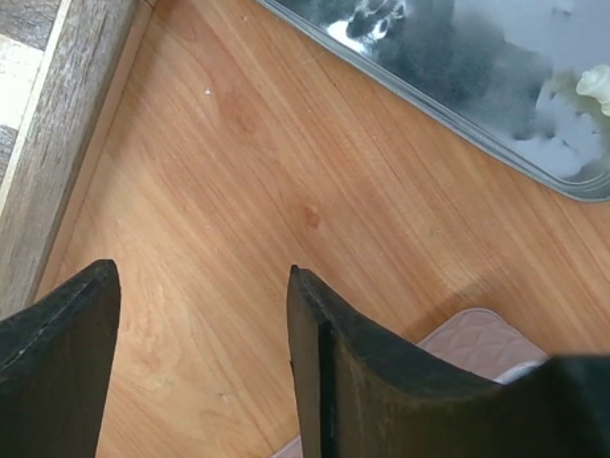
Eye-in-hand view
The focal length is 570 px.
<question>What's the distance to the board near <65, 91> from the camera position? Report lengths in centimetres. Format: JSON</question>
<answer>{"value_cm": 18.5}</answer>
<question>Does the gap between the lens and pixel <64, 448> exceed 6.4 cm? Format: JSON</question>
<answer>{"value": true}</answer>
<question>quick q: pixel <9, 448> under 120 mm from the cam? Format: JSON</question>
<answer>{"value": true}</answer>
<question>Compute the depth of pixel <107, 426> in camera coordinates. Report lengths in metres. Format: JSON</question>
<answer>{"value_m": 0.238}</answer>
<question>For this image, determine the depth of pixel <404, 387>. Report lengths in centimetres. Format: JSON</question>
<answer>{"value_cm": 7.1}</answer>
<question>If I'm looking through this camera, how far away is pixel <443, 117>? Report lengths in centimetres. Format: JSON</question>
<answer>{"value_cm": 22.1}</answer>
